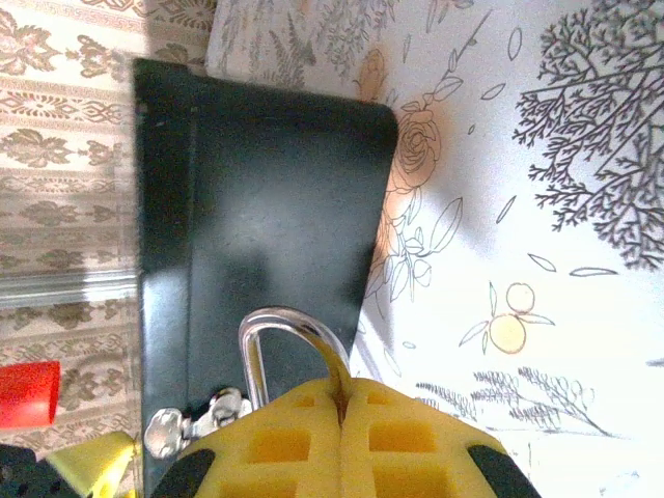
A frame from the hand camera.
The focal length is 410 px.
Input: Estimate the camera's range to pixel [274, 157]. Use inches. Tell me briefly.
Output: Somewhere near 4.9 inches.
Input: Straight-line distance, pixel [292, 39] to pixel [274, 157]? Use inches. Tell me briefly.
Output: Around 5.0 inches.
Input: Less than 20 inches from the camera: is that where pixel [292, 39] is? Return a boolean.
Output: true
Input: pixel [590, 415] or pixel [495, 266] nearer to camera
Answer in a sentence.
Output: Pixel [590, 415] is nearer the lens.
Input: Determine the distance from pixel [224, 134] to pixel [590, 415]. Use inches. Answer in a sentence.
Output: That's roughly 4.6 inches.
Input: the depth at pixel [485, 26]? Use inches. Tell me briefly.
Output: Depth: 4.4 inches.
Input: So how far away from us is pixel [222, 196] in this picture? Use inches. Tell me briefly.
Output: Close to 4.7 inches.
